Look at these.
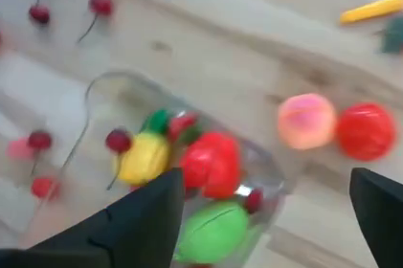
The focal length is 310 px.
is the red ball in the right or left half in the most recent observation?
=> right
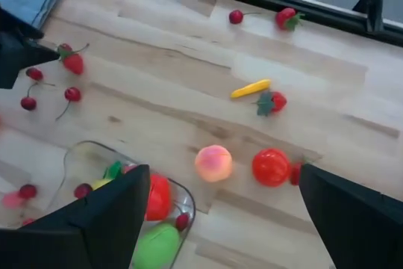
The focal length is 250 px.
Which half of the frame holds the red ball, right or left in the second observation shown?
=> right
